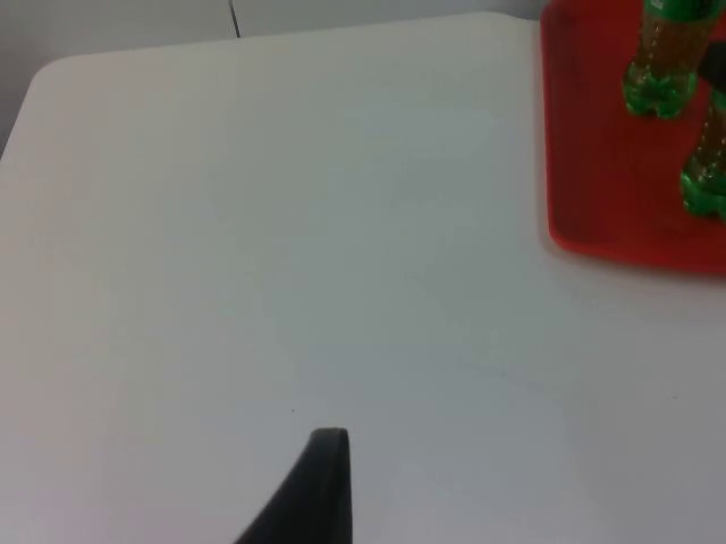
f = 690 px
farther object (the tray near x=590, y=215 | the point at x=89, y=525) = The tray near x=590, y=215
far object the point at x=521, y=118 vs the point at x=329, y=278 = The point at x=521, y=118
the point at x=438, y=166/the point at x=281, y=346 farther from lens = The point at x=438, y=166
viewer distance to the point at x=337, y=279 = 51.8 cm
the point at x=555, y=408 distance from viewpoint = 43.8 cm
